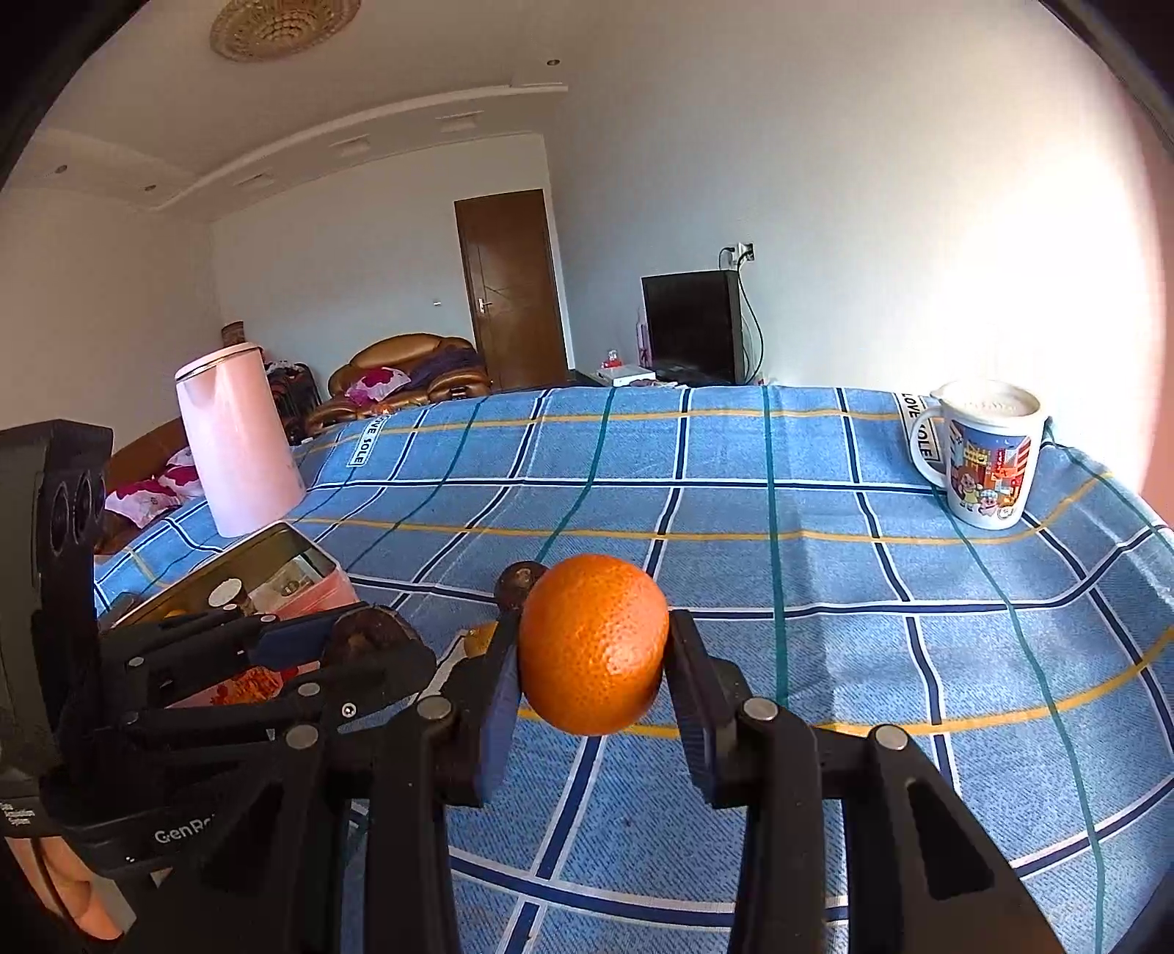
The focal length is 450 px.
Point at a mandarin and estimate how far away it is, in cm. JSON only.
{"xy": [593, 630], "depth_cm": 9.5}
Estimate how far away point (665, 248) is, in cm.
207.0
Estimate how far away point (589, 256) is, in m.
3.232
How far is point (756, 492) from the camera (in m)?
0.348
